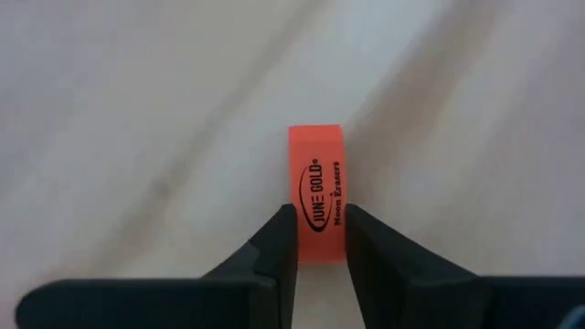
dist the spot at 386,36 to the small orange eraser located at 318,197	3.2 inches.
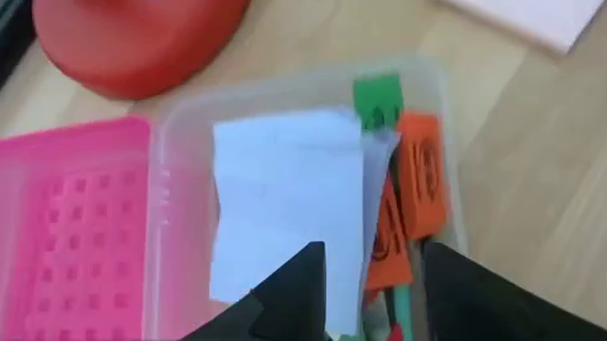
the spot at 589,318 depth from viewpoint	5.5 inches.
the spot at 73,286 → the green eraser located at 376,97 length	7.4 inches.
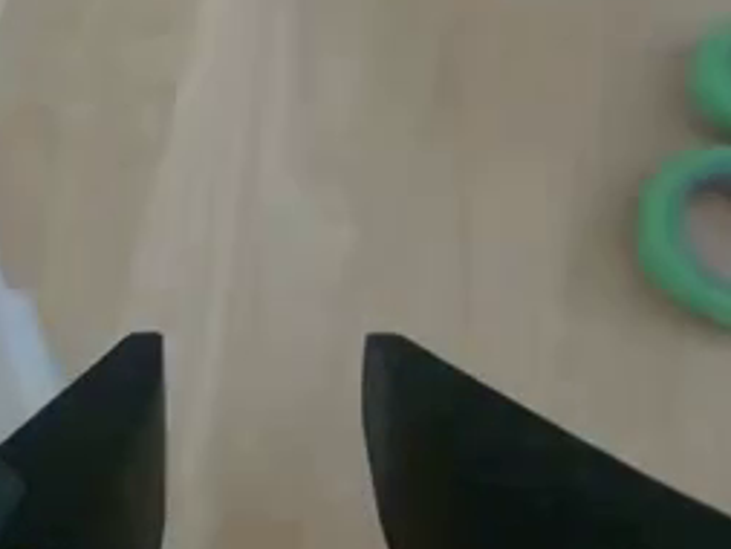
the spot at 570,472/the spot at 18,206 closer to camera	The spot at 570,472.
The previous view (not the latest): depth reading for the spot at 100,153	9.2 inches.
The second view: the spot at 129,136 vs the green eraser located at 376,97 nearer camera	The green eraser located at 376,97.
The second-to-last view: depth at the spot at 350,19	8.5 inches.
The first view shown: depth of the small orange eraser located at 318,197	4.1 inches.
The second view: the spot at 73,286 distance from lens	8.8 inches.
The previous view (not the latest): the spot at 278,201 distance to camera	6.1 inches.
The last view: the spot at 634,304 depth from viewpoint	8.5 inches.
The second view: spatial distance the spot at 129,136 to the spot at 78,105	3.1 inches.
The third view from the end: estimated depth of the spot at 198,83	5.0 inches.
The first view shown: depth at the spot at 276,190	4.9 inches.
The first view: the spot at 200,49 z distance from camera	5.0 inches.
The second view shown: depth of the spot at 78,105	10.8 inches.
